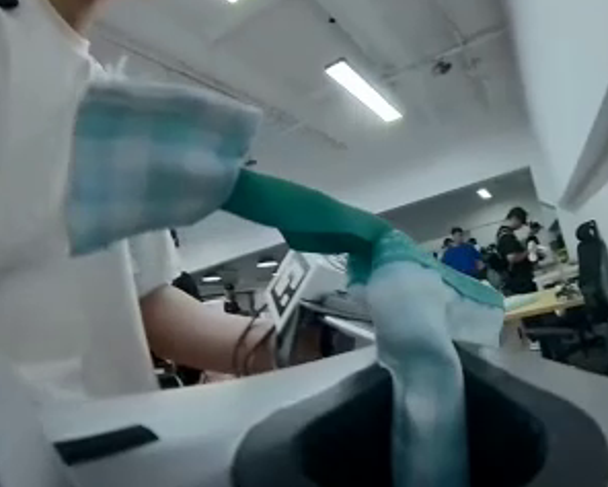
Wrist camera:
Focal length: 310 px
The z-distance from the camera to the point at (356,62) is 280 cm.
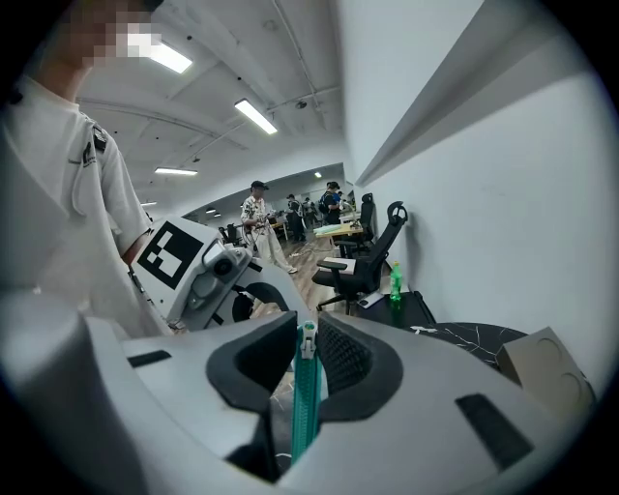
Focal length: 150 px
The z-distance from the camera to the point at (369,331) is 7 cm.
